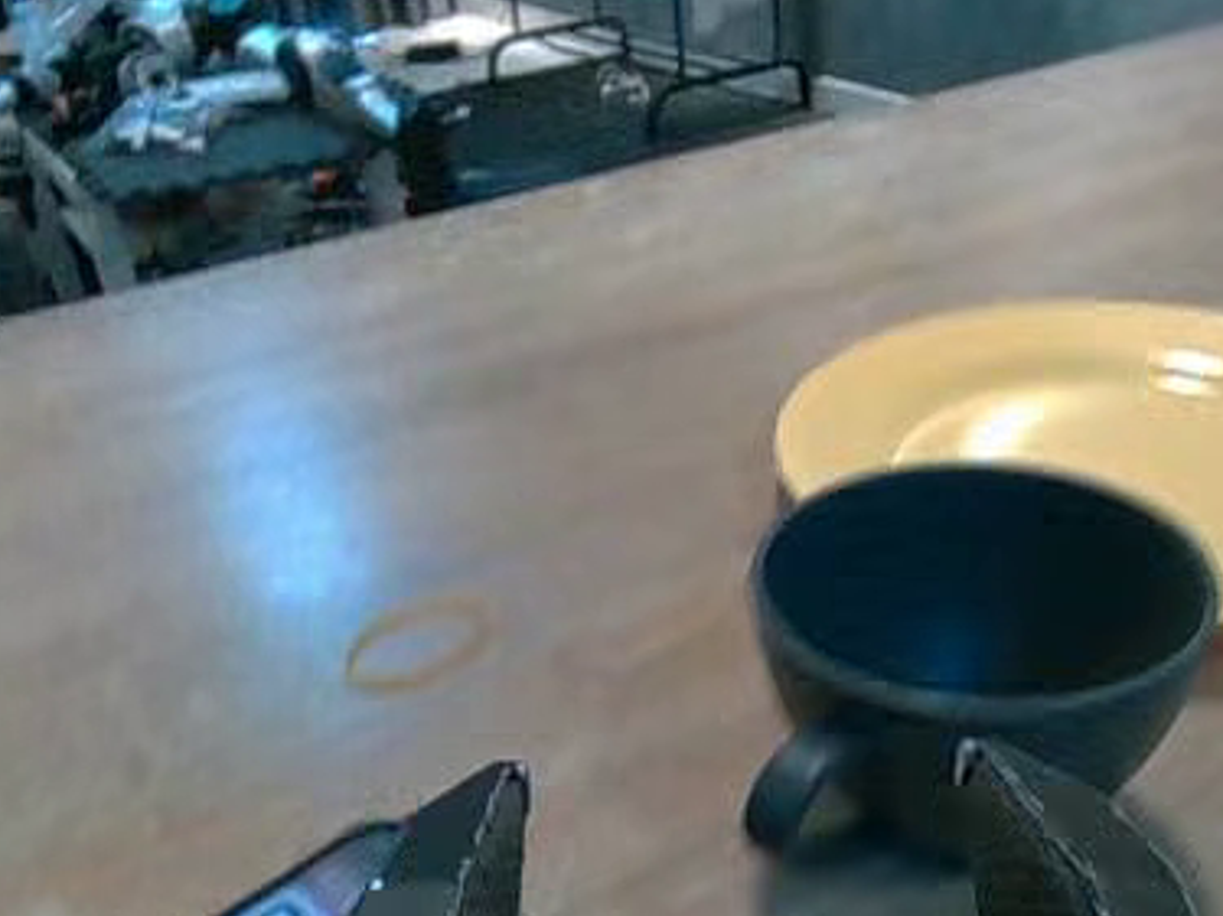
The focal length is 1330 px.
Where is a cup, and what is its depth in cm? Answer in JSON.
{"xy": [947, 611], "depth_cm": 32.2}
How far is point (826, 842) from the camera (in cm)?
31.0
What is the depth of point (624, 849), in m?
0.314
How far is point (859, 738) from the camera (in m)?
0.259
